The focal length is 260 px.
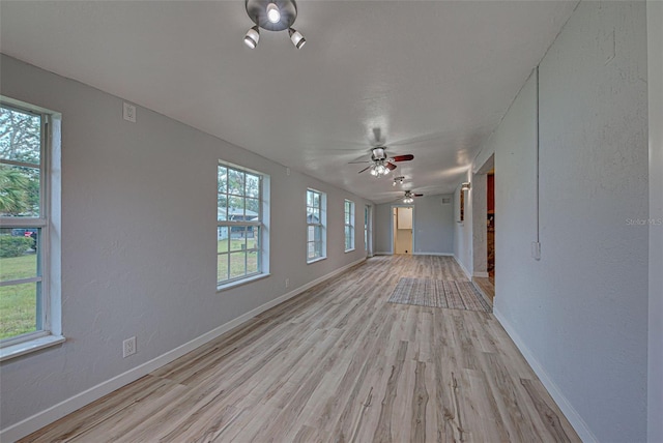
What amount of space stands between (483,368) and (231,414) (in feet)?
6.54

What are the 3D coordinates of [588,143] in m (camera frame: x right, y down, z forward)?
(1.31, -0.40, 1.34)

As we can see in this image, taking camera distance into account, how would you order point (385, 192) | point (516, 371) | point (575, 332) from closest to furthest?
1. point (575, 332)
2. point (516, 371)
3. point (385, 192)

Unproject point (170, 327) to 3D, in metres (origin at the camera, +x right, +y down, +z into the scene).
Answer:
(-1.49, 0.98, 2.44)

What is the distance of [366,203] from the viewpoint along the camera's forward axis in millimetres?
9375

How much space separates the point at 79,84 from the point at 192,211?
4.12 ft

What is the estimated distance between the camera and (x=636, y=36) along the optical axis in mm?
1017

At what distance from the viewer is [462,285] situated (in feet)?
17.3

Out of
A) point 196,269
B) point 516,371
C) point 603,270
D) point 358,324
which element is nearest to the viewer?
point 603,270

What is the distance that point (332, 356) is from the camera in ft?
8.08

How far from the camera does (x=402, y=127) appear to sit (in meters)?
2.86

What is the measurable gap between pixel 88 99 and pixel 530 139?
10.9 ft

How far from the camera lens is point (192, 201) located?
8.81ft

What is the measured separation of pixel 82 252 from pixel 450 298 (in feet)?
15.1

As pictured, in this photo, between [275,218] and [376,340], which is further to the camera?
[275,218]

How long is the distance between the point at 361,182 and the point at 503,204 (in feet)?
11.7

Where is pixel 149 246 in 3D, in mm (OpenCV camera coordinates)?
(-1564, 218, 2264)

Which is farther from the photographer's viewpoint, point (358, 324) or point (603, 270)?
point (358, 324)

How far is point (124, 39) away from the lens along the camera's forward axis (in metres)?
1.44

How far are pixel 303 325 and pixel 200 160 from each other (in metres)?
2.23

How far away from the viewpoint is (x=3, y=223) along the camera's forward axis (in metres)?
1.54

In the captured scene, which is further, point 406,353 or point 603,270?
point 406,353

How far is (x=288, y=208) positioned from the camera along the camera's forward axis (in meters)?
4.48
